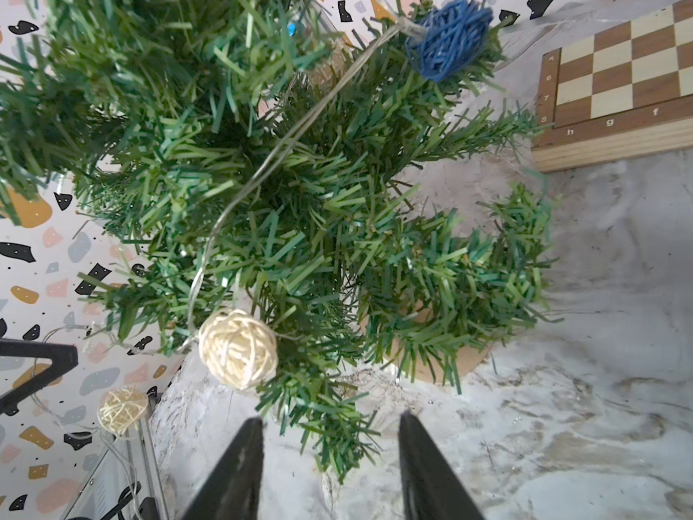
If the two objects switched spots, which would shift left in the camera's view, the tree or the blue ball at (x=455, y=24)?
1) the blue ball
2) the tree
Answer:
1
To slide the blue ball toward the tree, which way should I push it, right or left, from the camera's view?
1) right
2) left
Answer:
2
